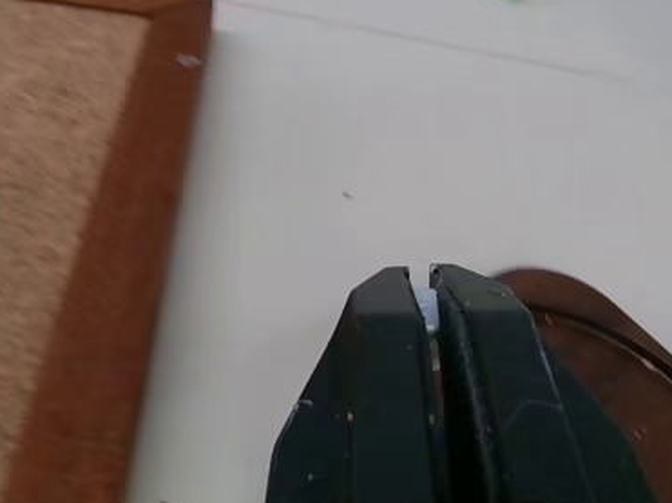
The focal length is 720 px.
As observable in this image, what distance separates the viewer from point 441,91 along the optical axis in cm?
24.7

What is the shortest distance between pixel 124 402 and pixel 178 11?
139 mm

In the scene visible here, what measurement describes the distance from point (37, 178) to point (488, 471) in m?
0.135

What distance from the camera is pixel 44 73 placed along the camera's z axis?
0.190 meters

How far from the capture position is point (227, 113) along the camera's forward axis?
21.4cm

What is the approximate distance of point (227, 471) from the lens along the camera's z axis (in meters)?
0.137

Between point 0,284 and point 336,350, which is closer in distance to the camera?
point 336,350

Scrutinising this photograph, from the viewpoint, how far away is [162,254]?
5.98 inches

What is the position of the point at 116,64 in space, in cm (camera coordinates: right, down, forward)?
(-6.2, -5.3, 19.9)

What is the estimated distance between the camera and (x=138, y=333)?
13.7cm

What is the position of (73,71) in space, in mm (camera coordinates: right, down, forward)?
(-72, -49, 193)

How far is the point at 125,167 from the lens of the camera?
0.169 meters

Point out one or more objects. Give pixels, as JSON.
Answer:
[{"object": "pushpin", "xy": [426, 310]}]

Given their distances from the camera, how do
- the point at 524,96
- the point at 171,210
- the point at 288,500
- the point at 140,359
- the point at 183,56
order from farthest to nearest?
1. the point at 524,96
2. the point at 183,56
3. the point at 171,210
4. the point at 140,359
5. the point at 288,500

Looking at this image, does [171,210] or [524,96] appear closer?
[171,210]

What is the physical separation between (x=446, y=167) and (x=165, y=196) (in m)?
0.092

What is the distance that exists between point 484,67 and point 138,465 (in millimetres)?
195

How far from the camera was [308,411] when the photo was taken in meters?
0.070
